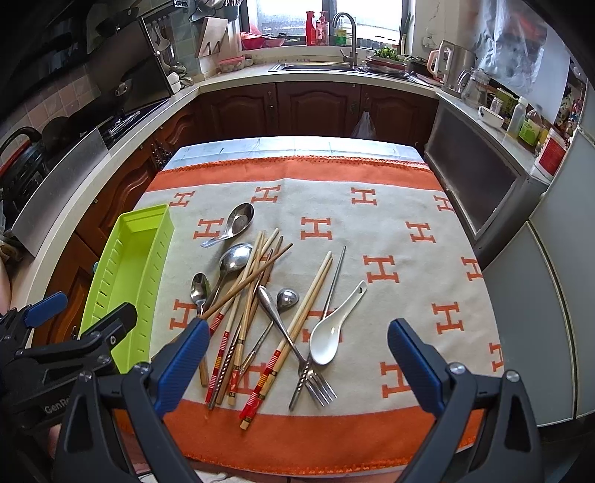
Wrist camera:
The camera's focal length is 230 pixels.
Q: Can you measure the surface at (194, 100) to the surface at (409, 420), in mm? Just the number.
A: 1174
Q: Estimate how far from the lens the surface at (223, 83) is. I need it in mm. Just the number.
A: 728
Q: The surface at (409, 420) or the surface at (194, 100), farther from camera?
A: surface at (194, 100)
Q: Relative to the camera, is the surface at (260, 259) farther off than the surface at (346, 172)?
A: Nope.
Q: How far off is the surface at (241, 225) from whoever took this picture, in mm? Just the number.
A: 347
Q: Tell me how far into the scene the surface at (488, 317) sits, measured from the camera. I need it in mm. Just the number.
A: 242
